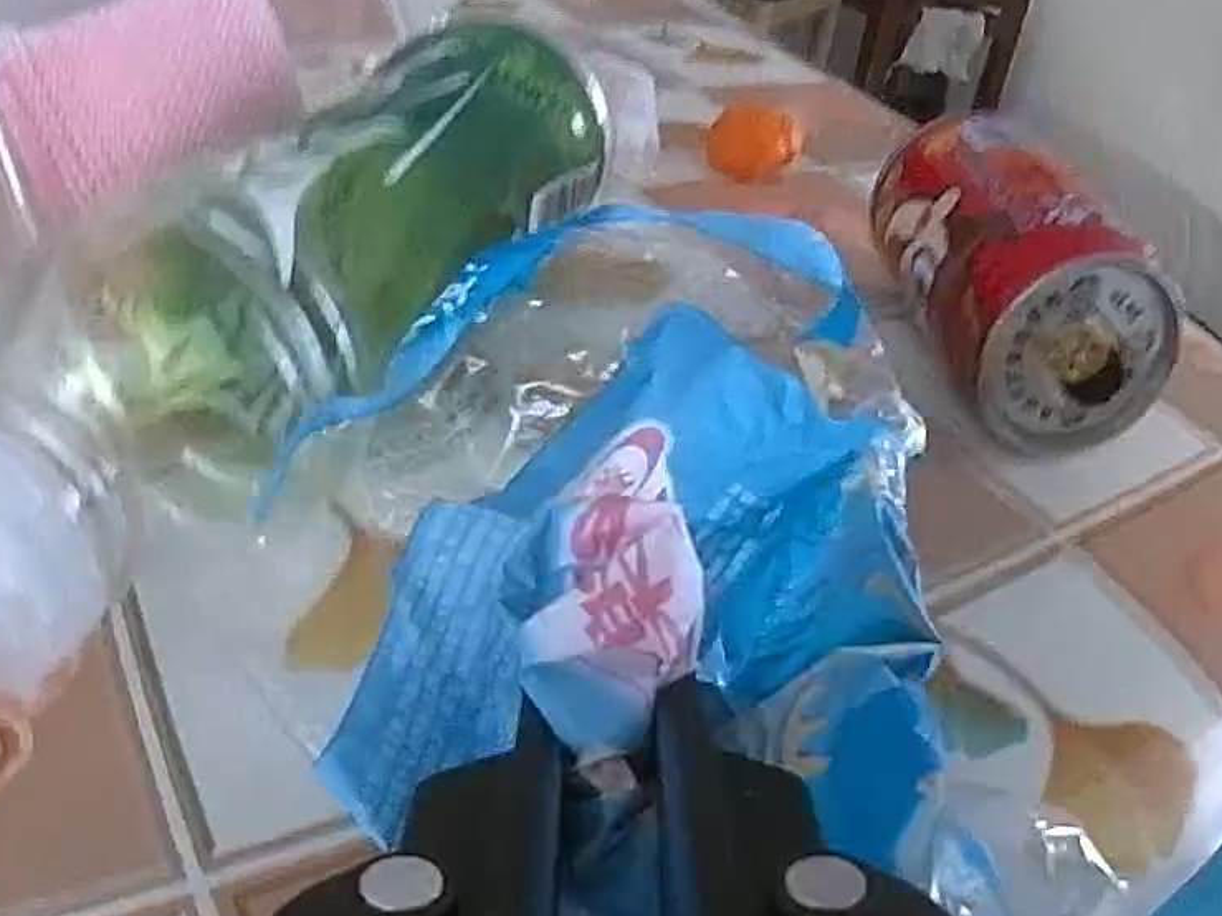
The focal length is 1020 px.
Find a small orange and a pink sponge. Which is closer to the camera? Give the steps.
Small orange: pixel (753, 144), depth ≈ 37.0 cm
Pink sponge: pixel (129, 95), depth ≈ 19.4 cm
Compare the depths: 19.4 < 37.0
Closer to the camera: pink sponge
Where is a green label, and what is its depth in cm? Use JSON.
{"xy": [328, 260], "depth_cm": 16.3}
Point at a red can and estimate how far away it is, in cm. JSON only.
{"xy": [1031, 276], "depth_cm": 21.5}
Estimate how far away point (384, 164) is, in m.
0.19
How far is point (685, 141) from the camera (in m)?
0.40
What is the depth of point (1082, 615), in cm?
20.1
